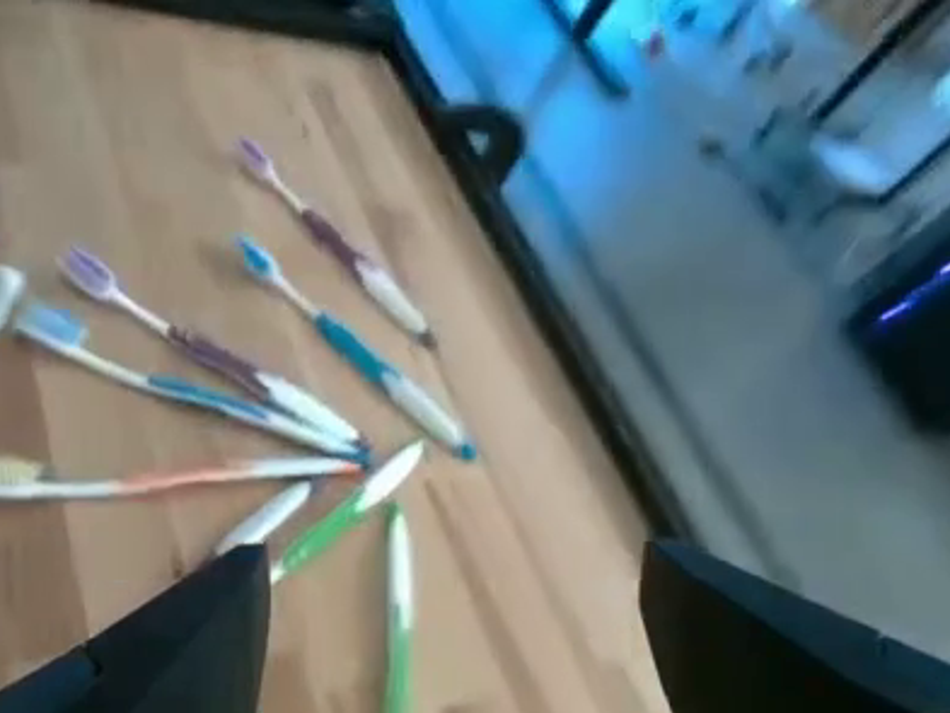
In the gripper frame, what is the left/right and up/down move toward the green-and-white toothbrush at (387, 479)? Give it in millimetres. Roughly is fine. 15 left, 106 down
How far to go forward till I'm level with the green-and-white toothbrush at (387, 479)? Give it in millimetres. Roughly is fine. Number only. 271
